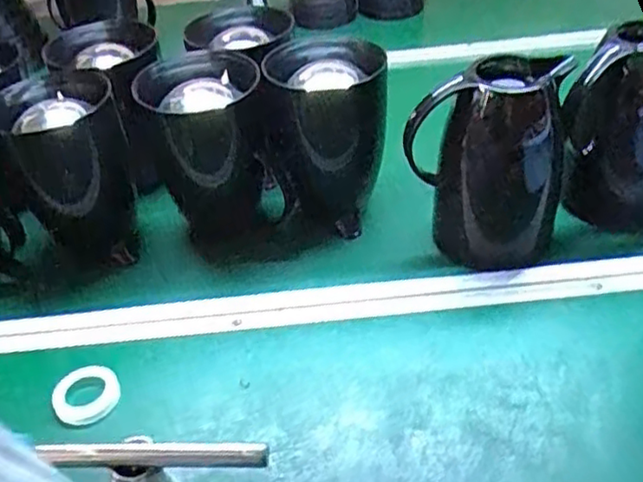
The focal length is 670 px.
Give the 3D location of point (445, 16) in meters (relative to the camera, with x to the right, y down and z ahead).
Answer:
(0.263, -0.474, 1.414)

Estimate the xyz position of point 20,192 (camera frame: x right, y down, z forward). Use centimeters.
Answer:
(-32.8, -5.2, 72.8)

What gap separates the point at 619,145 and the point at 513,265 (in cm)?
17.2

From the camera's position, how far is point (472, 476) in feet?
1.745

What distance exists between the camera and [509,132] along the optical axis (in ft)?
2.161

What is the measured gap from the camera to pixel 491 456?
1.783 ft

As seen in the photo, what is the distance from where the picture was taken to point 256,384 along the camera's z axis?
614mm

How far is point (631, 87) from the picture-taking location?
682mm

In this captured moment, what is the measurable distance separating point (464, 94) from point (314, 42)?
0.227 meters

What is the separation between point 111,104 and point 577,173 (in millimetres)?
501

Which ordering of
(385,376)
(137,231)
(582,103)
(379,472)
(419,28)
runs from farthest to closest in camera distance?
(419,28)
(137,231)
(582,103)
(385,376)
(379,472)

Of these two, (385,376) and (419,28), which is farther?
(419,28)

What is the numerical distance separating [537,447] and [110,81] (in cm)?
52.6

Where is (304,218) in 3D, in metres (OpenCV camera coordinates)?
(-0.020, -0.026, 0.797)

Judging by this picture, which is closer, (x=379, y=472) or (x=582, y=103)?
(x=379, y=472)

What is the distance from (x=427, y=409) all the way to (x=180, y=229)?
15.85 inches

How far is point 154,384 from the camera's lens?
2.080 feet

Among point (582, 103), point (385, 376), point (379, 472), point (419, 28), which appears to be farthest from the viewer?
point (419, 28)

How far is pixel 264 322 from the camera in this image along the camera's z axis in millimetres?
674

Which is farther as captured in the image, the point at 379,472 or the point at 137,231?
the point at 137,231

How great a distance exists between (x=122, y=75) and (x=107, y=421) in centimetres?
34.5

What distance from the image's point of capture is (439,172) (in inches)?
28.20

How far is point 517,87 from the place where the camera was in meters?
0.624
